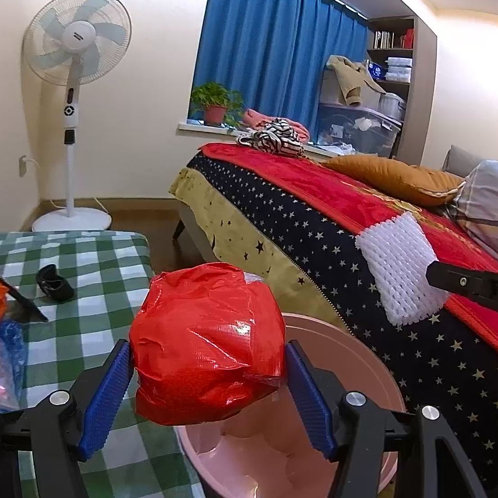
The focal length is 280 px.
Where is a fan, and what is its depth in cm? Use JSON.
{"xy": [60, 58], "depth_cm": 71.1}
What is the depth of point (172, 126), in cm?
132.3
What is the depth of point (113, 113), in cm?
117.4
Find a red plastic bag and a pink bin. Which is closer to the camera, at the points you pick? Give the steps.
Red plastic bag: at (208, 329), depth: about 10.7 cm
Pink bin: at (257, 457), depth: about 41.9 cm
Compare the depths: 10.7 < 41.9
Closer to the camera: red plastic bag
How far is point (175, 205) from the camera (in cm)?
157.3
